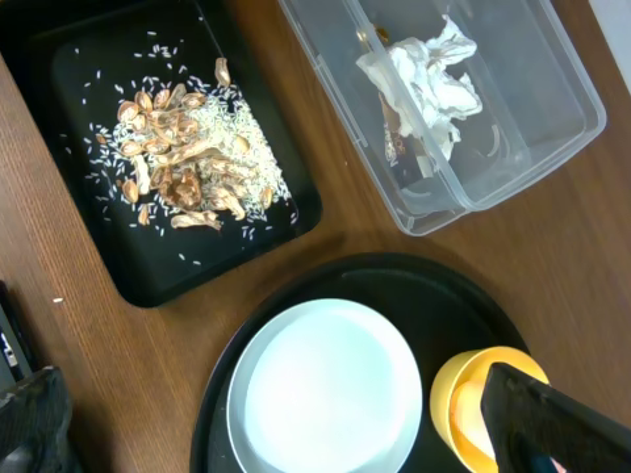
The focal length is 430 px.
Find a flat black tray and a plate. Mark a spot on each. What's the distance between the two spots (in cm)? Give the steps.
Flat black tray: pixel (55, 79), depth ≈ 36.7 cm
Plate: pixel (326, 386), depth ≈ 40.0 cm
Offset across the image ≈ 36.5 cm
Depth offset = 40.0 - 36.7 = 3.3 cm
Total distance = √(offset across the image² + depth offset²) = √(36.5² + 3.3²) = 36.6 cm
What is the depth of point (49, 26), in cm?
36.7
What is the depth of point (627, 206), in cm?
53.0
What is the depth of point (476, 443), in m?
0.394
